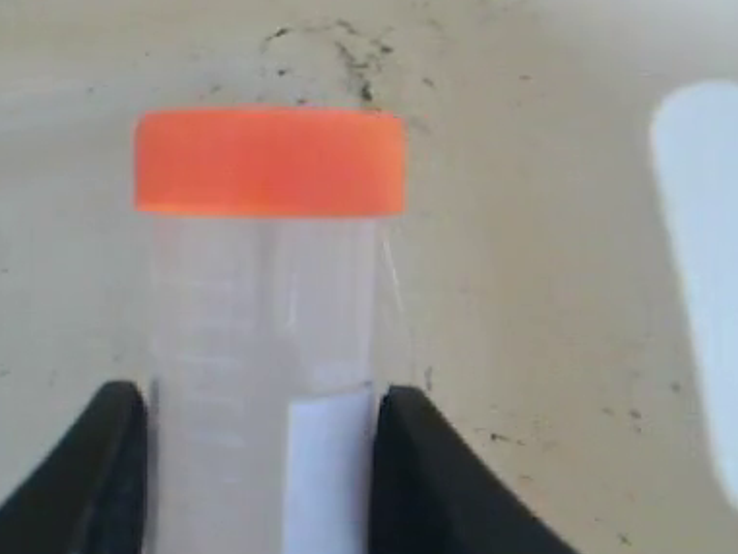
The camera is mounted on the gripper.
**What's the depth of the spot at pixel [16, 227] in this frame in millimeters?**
Approximately 214 millimeters

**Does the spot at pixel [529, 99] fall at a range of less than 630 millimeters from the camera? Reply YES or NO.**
YES

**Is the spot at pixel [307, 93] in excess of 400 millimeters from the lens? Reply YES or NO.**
NO

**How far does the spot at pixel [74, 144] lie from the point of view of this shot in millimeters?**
Approximately 218 millimeters

